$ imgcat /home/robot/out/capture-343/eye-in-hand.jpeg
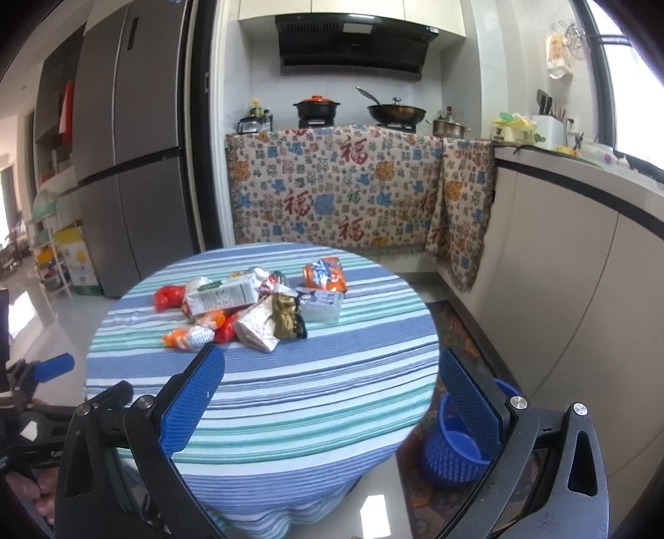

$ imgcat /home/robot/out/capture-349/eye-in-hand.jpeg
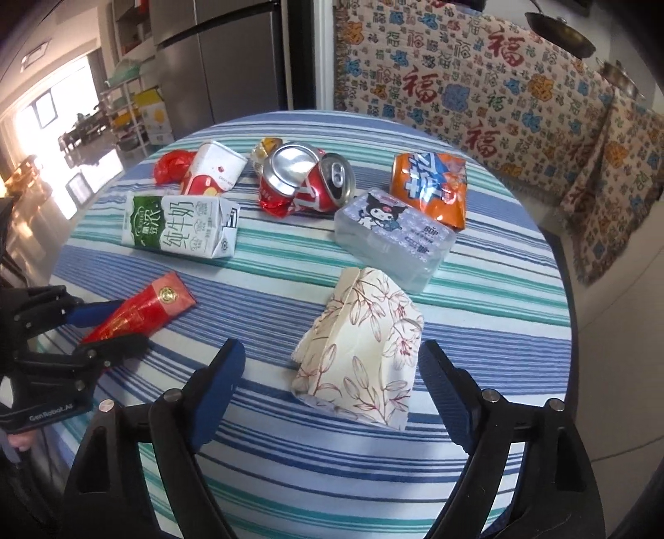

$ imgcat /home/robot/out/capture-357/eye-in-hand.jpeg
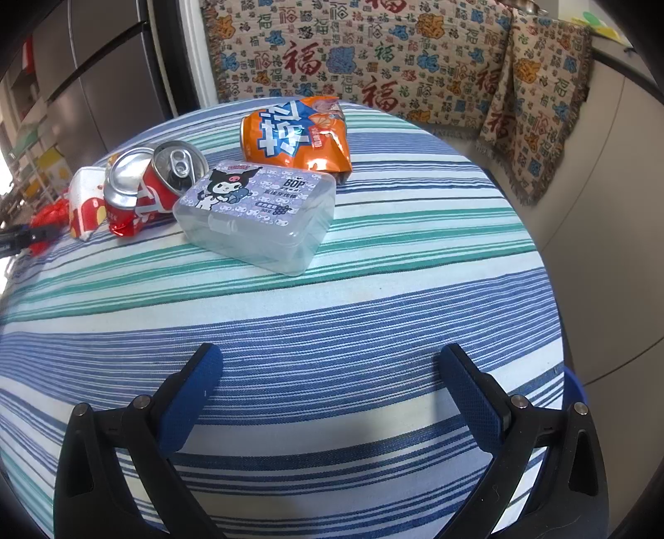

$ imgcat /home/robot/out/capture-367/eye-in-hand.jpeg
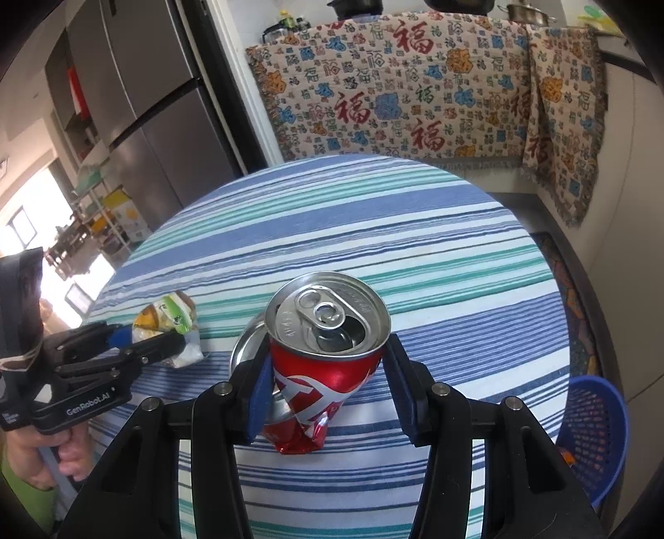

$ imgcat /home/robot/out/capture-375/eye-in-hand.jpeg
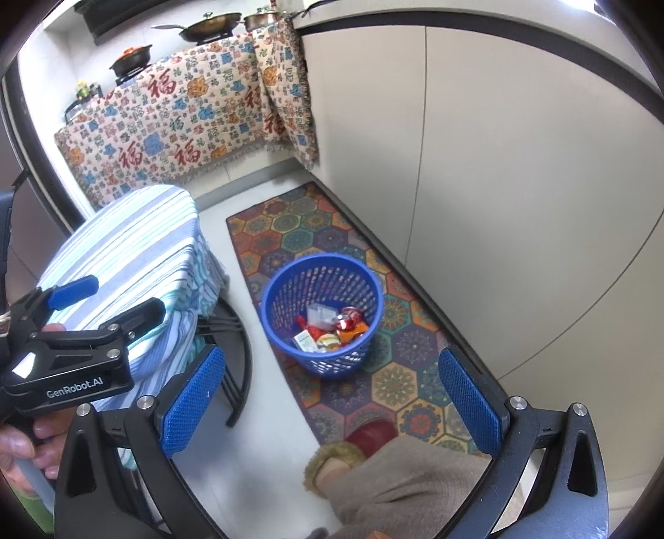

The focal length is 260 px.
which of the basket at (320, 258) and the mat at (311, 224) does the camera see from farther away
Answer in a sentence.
Of the basket at (320, 258) and the mat at (311, 224), the camera is farther from the mat.

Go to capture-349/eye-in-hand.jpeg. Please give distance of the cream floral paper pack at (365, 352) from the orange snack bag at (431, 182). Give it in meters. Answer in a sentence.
From the cream floral paper pack at (365, 352) to the orange snack bag at (431, 182) it is 0.163 m.

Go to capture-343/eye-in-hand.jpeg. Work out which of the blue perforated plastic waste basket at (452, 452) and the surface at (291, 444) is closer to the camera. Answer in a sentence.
Checking the blue perforated plastic waste basket at (452, 452) against the surface at (291, 444), the one with less depth is the surface at (291, 444).

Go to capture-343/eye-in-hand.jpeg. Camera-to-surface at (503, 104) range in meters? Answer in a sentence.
From where the picture was taken, the surface at (503, 104) is about 0.855 m away.

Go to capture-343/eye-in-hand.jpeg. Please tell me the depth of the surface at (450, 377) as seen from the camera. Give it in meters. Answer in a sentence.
The distance between the camera and the surface at (450, 377) comes out to 0.100 m.

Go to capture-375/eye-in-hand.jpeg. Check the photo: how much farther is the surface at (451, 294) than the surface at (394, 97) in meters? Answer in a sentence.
Relative to the camera, the surface at (451, 294) is deeper than the surface at (394, 97) by 0.137 m.

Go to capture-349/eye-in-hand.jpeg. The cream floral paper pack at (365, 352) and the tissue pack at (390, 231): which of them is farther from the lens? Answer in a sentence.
Out of the cream floral paper pack at (365, 352) and the tissue pack at (390, 231), the one further from the camera is the tissue pack.

